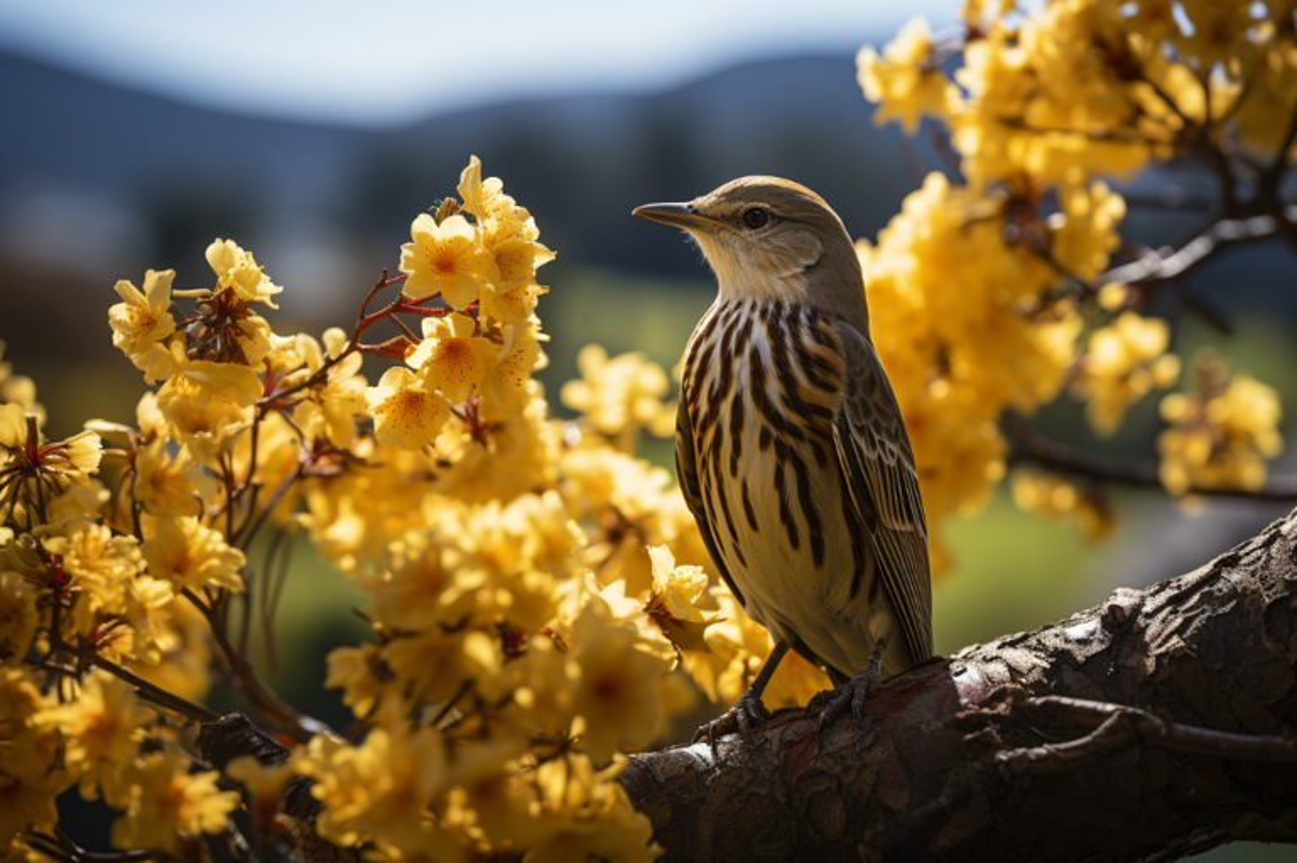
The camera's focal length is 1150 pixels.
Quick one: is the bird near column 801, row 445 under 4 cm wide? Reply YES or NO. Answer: NO
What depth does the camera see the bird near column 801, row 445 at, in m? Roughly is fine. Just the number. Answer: 0.26
